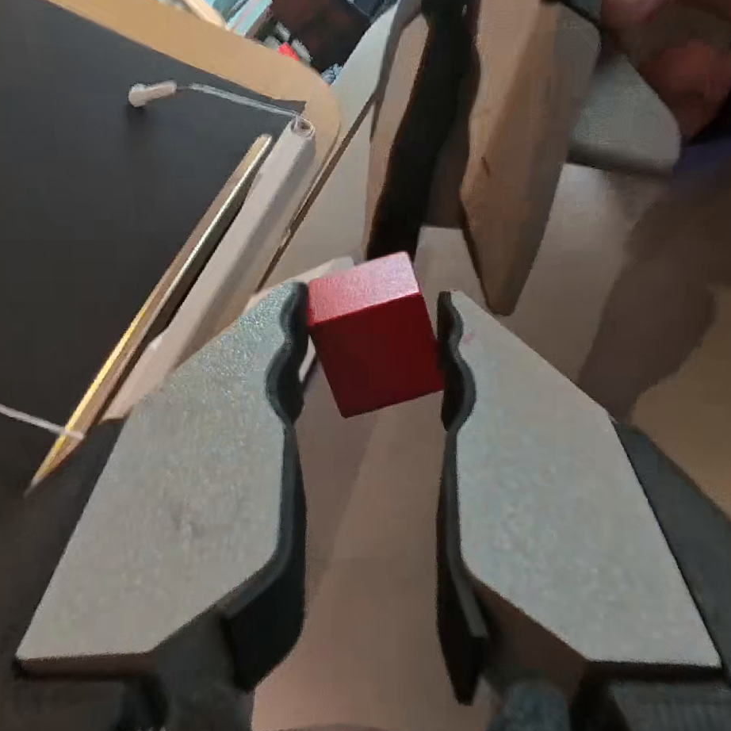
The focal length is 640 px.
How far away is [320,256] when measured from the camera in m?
0.47

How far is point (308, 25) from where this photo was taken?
2.69 meters

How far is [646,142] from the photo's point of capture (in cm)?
15.7

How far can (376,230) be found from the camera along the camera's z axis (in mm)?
188

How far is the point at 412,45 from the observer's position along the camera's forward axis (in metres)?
0.20

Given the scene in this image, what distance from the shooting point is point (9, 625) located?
6.7cm

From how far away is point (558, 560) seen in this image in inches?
2.90

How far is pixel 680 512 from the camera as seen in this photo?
79 mm

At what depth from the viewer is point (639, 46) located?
184 mm

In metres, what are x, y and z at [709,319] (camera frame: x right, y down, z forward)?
(0.108, -0.015, 0.197)
